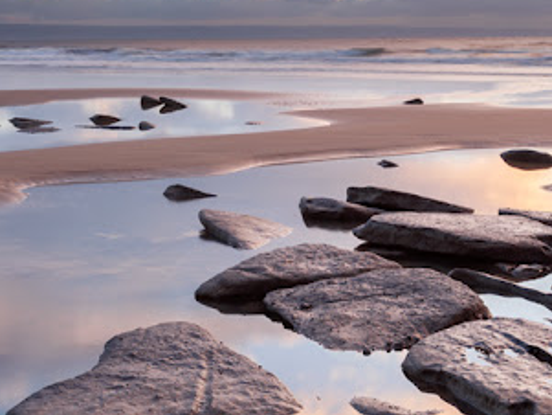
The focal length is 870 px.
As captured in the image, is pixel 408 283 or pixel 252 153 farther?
pixel 252 153

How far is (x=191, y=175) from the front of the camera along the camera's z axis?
23.6ft

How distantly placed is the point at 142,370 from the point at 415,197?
309 cm

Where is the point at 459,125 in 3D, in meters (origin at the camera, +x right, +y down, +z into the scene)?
(2.27, -1.01, 10.64)

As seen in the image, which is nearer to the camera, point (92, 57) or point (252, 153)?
point (252, 153)

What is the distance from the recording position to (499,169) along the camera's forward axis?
24.8 feet

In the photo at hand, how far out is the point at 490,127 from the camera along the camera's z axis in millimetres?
10414

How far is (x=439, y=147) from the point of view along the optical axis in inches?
348

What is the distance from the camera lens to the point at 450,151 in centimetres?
863

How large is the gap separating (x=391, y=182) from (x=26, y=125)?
212 inches

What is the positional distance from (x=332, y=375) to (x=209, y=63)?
97.8 ft

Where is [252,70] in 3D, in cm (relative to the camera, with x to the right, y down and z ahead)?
(-74, -424, 2667)

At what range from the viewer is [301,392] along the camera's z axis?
2.93 meters

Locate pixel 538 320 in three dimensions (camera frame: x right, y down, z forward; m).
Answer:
(1.10, 0.47, 3.65)

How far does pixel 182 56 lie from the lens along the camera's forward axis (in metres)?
36.8

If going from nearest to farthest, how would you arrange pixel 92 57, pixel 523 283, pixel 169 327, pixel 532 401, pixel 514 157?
pixel 532 401 < pixel 169 327 < pixel 523 283 < pixel 514 157 < pixel 92 57

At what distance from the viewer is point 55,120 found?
11.6m

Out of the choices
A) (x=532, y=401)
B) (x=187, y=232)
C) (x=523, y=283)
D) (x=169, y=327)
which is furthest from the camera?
(x=187, y=232)

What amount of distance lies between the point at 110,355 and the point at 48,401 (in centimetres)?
39

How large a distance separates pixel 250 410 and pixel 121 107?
11.6 metres

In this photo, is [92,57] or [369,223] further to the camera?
[92,57]

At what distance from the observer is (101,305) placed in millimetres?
3783

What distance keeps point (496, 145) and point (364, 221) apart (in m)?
3.85
